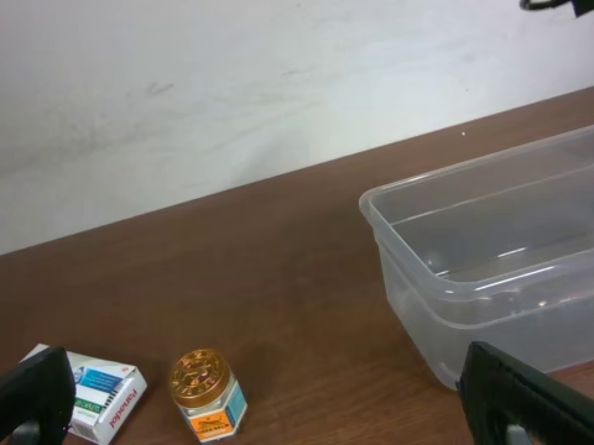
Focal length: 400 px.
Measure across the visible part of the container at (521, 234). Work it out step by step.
Real span ≈ 15.9 cm
Edges: (503, 151), (564, 366)
Span in the image = √((564 − 503)² + (366 − 151)²) = 223 px
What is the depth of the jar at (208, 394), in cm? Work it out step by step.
Real span ≈ 3.9 cm
Edges: (181, 410), (236, 379)
Span in the image = √((236 − 181)² + (410 − 379)²) = 63 px
Depth = focal length × real span ÷ span in the image = 400 × 3.9 ÷ 63 = 24.8 cm
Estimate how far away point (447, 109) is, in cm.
63.5
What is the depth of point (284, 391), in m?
0.297
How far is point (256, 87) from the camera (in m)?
0.570
